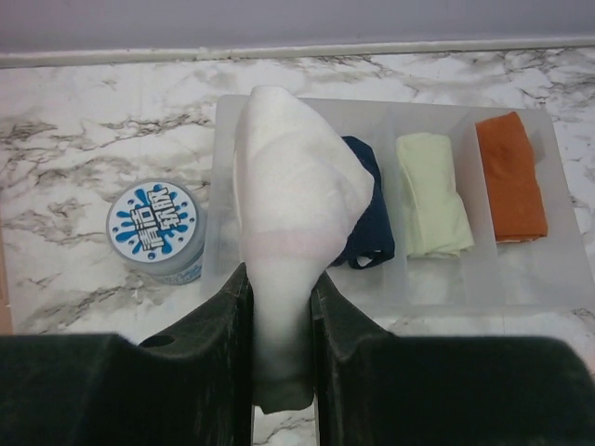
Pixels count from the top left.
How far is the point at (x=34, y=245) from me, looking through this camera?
30.4 centimetres
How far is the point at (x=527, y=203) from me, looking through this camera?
29.8 centimetres
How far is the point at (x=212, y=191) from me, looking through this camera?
29.9 centimetres
